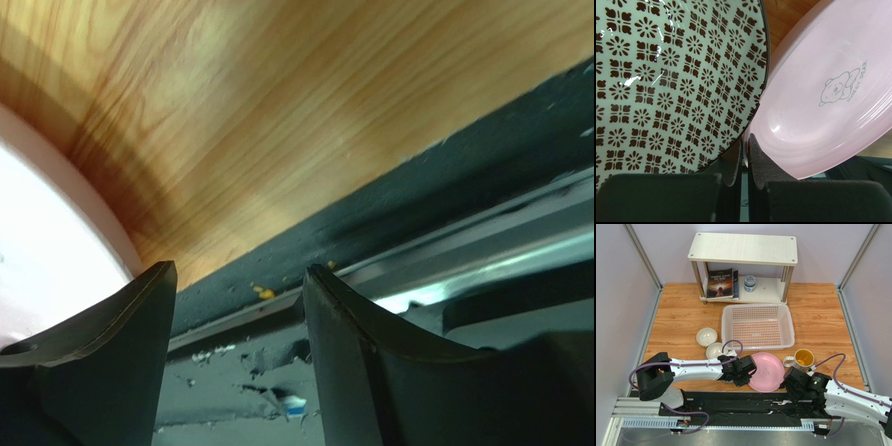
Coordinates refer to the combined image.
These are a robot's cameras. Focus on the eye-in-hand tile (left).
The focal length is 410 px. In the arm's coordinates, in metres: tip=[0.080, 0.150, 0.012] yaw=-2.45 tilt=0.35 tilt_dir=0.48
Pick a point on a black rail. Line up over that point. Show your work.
Black rail: pixel (239, 294)
Going straight down, the gripper lands at: (240, 267)
Gap right in the picture ~ -0.008 m
Gap up in the picture ~ -0.044 m
Picture right, in the arm's axes = (cos(yaw), sin(yaw)) = (cos(-2.45), sin(-2.45)) = (-0.770, -0.638)
Picture up, in the arm's axes = (-sin(yaw), cos(yaw)) = (0.638, -0.770)
Move = gap right * picture right + gap up * picture up = -0.008 * (-0.770, -0.638) + (-0.044) * (0.638, -0.770) = (-0.022, 0.039) m
Goal = tip + move = (0.080, 0.150) + (-0.022, 0.039) = (0.058, 0.189) m
Distance to move = sqrt((-0.022)**2 + 0.039**2) = 0.045 m
Lined up to begin with (within 0.02 m)? 0.045 >= 0.02, so no
